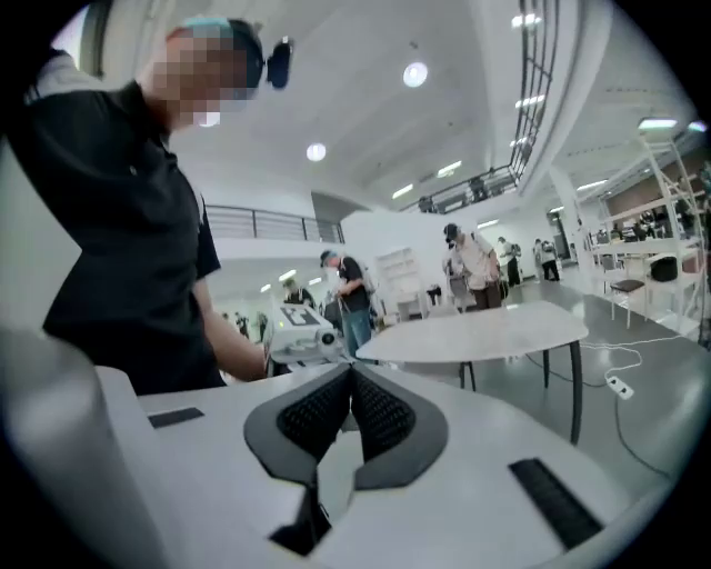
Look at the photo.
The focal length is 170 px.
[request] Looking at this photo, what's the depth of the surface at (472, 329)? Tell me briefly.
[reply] The z-distance from the camera to the surface at (472, 329) is 80.6 cm.
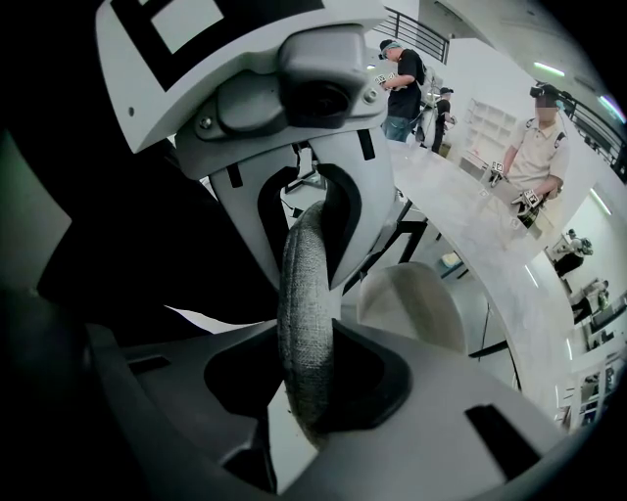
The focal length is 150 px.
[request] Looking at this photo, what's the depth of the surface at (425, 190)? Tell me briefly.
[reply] The z-distance from the camera to the surface at (425, 190) is 29.5 cm.
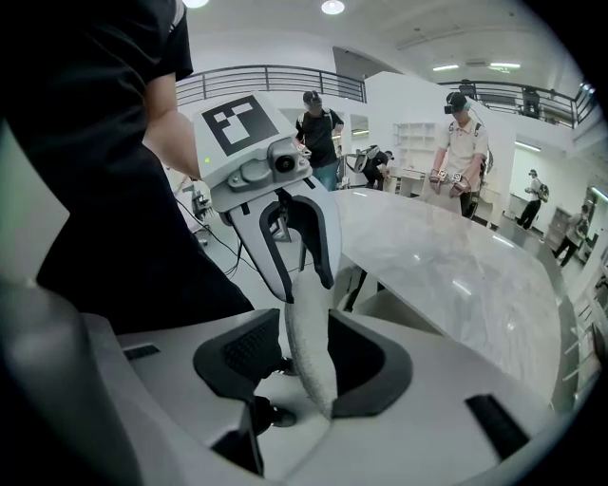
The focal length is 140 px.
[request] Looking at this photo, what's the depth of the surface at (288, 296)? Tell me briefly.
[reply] The z-distance from the camera to the surface at (288, 296) is 11.9 cm.
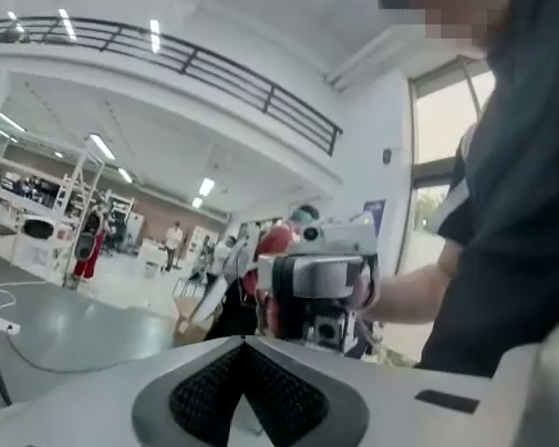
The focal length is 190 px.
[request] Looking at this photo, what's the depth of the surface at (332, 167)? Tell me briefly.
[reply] The z-distance from the camera to the surface at (332, 167) is 292.1 cm.
